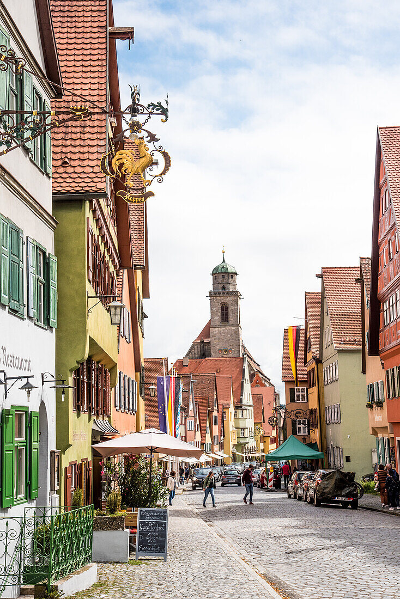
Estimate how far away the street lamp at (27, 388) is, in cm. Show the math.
Endpoints: (33, 375), (28, 401)
Actual size ≈ 35.9 cm
Size in the image = √((33 - 28)² + (401 - 375)²) = 26 px
Focal length ≈ 800 px
Distance from the camera = focal length · actual size / size in the image = 800 · 35.9 / 26 = 1104.6 cm
